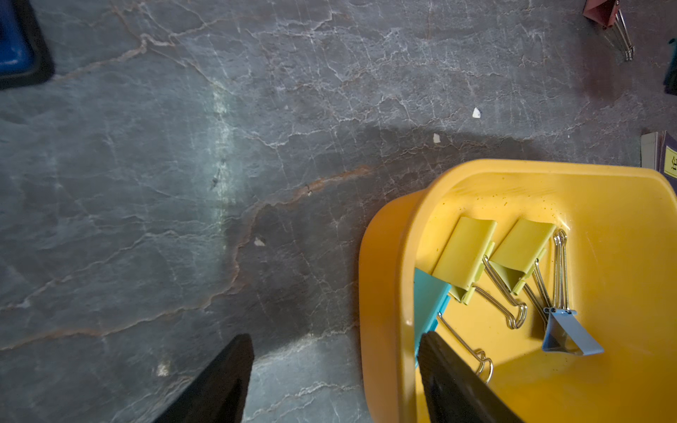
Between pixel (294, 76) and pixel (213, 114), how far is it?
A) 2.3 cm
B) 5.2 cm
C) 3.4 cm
B
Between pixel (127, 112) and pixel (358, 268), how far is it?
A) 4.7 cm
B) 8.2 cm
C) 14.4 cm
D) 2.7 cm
C
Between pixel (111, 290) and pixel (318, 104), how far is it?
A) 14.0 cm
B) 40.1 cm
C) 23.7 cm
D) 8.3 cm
A
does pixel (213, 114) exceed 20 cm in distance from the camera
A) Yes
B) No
B
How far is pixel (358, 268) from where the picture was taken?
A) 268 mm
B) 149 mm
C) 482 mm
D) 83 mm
B
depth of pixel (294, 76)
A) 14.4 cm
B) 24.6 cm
A
